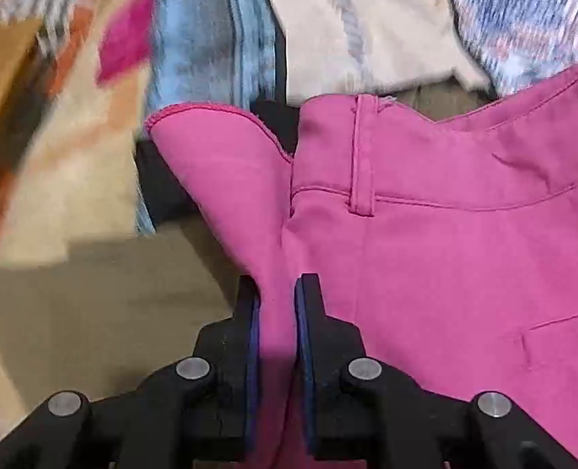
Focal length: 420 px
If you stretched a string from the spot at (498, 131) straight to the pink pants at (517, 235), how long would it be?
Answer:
42mm
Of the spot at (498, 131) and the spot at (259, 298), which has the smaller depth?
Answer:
the spot at (259, 298)
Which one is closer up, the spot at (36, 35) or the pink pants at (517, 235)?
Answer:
the pink pants at (517, 235)
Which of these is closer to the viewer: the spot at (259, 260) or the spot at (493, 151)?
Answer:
the spot at (259, 260)
